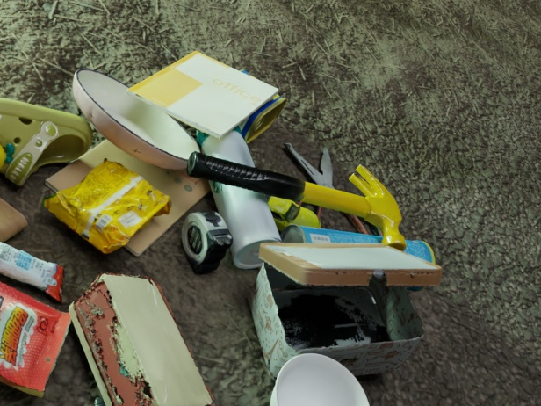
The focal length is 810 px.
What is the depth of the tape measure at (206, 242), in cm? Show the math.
Edges: (206, 212), (206, 273)
Physical size across the line of sight ≈ 7.5 cm
Apparent size = 273 − 212 = 61 px
Distance = focal length × physical size ÷ apparent size = 810 × 7.5 ÷ 61 = 99.6 cm
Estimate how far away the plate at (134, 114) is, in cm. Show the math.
Edges: (72, 82), (187, 161)
Physical size across the line of sight ≈ 17.8 cm
Apparent size = √((187 − 72)² + (161 − 82)²) = 140 px
Distance = focal length × physical size ÷ apparent size = 810 × 17.8 ÷ 140 = 103.0 cm
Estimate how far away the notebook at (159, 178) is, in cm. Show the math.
Edges: (46, 179), (209, 191)
Physical size across the line of sight ≈ 21.1 cm
Apparent size = √((209 − 46)² + (191 − 179)²) = 163 px
Distance = focal length × physical size ÷ apparent size = 810 × 21.1 ÷ 163 = 104.9 cm
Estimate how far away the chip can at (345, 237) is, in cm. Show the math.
Edges: (281, 232), (436, 254)
Physical size across the line of sight ≈ 20.9 cm
Apparent size = √((436 − 281)² + (254 − 232)²) = 157 px
Distance = focal length × physical size ÷ apparent size = 810 × 20.9 ÷ 157 = 107.8 cm
